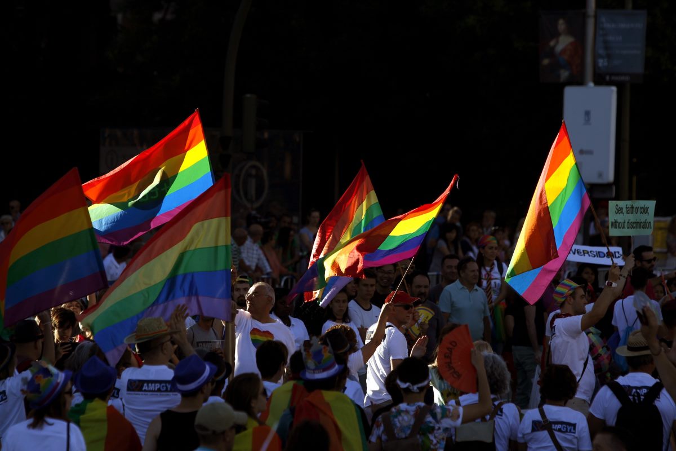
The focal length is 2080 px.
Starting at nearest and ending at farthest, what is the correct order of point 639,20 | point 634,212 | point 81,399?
1. point 81,399
2. point 634,212
3. point 639,20

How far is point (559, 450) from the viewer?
11914 mm

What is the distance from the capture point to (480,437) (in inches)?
475

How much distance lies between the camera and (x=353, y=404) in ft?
37.8

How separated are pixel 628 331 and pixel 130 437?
7.40 metres

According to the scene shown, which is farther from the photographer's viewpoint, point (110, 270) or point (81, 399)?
point (110, 270)

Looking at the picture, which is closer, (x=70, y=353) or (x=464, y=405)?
(x=464, y=405)

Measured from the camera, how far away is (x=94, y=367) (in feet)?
37.5

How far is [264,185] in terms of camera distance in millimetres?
36656

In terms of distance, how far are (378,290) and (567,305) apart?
3.03m

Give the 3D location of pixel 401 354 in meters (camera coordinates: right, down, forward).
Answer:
(0.47, 0.95, 15.41)

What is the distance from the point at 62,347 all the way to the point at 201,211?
5.72 feet

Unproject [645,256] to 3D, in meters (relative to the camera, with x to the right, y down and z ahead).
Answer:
(3.24, 0.32, 21.91)

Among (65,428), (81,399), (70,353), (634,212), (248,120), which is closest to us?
(65,428)

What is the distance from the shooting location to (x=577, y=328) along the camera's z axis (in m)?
16.1

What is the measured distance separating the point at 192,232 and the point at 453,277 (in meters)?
9.04

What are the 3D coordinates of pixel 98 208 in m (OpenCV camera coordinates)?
(-2.03, -0.14, 17.66)

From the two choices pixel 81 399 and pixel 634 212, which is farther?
pixel 634 212

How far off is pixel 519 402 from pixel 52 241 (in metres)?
7.83

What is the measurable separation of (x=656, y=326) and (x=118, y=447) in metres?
3.30

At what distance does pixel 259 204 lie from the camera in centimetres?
3653

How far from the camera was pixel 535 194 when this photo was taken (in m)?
16.9

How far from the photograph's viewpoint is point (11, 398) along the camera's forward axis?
488 inches
